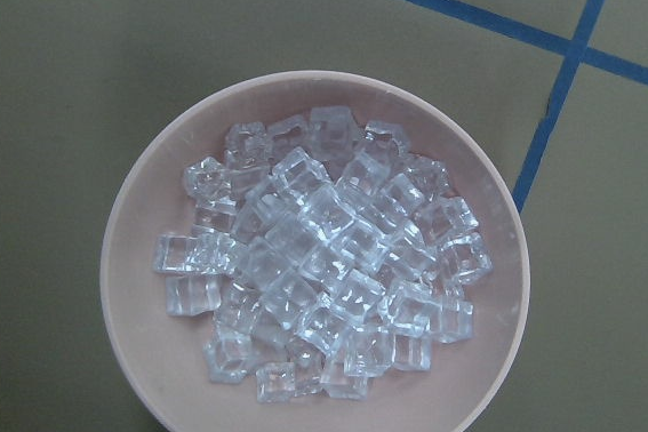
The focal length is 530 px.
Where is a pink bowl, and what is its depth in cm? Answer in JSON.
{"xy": [413, 413], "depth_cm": 28.5}
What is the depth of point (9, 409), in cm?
36.1
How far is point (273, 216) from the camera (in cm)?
28.8
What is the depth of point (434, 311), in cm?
28.6
